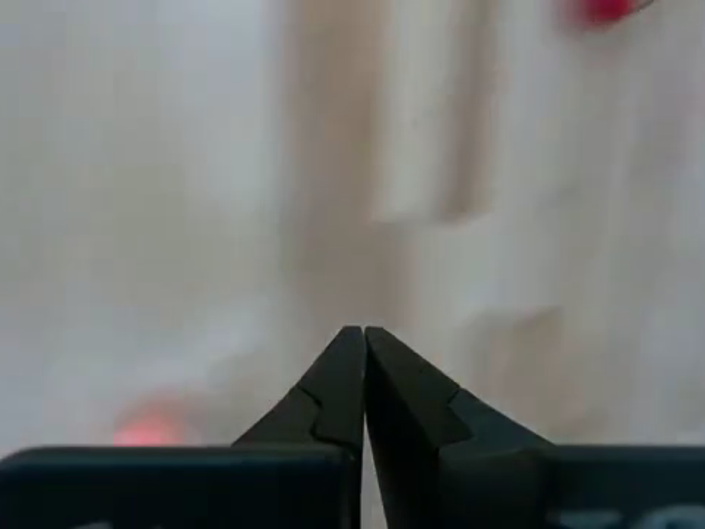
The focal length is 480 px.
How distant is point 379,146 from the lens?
0.558ft

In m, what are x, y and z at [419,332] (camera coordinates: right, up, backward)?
(0.026, -0.027, -0.191)

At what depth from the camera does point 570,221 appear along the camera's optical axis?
21.4cm

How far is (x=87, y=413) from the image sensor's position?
0.144 m

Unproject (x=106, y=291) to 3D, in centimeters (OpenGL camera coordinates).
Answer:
(-7.5, -0.8, -14.1)

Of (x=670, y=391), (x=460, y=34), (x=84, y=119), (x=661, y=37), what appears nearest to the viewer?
(x=84, y=119)

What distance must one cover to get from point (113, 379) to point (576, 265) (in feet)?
0.639

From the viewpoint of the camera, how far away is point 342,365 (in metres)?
0.083

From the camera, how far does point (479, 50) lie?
18.0 centimetres

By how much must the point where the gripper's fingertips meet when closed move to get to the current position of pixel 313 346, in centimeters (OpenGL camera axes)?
(-1.9, -1.0, -6.3)

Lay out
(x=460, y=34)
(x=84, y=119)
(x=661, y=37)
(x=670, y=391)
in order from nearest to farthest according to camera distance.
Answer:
(x=84, y=119), (x=460, y=34), (x=661, y=37), (x=670, y=391)

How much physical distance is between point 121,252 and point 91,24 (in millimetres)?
64

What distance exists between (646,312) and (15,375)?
272mm

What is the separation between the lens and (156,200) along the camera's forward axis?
143mm

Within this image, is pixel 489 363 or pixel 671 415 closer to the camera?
pixel 489 363

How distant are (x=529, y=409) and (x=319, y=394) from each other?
0.182 metres

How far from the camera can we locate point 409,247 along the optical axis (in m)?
0.183

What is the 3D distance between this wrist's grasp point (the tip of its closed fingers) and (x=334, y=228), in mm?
68

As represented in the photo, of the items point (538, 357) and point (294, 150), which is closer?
point (294, 150)

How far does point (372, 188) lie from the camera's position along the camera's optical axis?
17.2 centimetres

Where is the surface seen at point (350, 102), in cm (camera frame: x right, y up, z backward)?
(-0.1, 5.5, -16.3)

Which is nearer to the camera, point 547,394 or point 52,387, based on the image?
point 52,387

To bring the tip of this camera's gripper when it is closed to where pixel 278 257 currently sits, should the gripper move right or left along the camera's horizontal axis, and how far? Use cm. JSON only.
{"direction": "left", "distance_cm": 3.0}

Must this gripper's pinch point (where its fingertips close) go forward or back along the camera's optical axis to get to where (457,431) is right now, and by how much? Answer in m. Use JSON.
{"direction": "back", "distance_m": 0.048}

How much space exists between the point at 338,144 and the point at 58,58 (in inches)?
3.40

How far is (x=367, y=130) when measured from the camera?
0.549 ft

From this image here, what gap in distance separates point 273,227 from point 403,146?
5.6 centimetres
